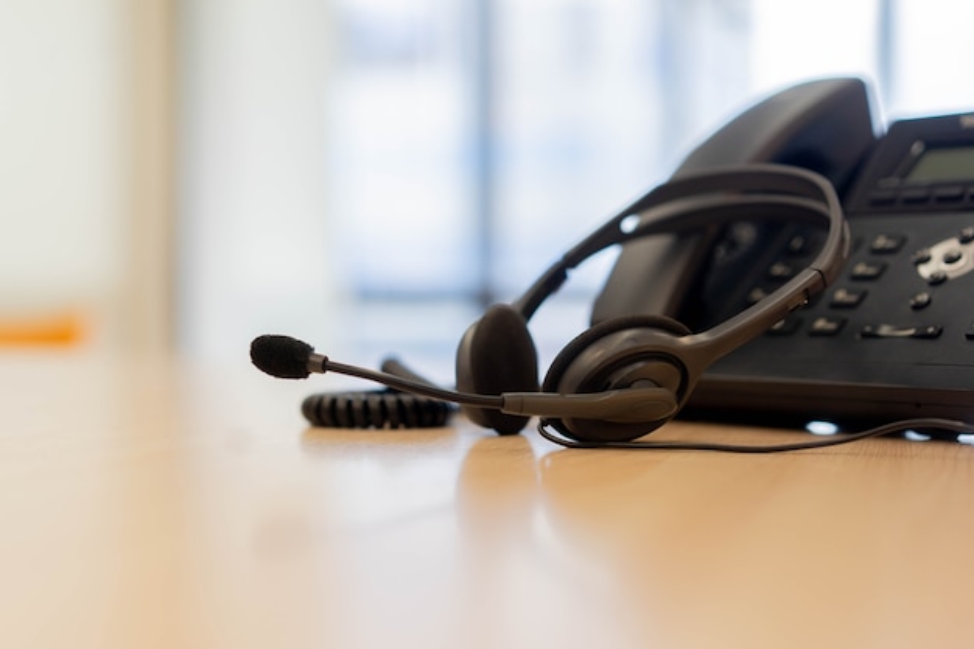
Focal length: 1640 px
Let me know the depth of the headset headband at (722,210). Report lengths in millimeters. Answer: 801 millimeters
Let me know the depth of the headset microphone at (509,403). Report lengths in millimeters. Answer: 621 millimeters
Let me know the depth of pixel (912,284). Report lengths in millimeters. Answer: 717 millimeters
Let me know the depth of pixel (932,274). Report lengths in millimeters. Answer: 714 millimeters
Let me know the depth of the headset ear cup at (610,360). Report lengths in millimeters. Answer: 634 millimeters
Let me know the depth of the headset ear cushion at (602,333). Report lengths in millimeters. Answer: 652 millimeters
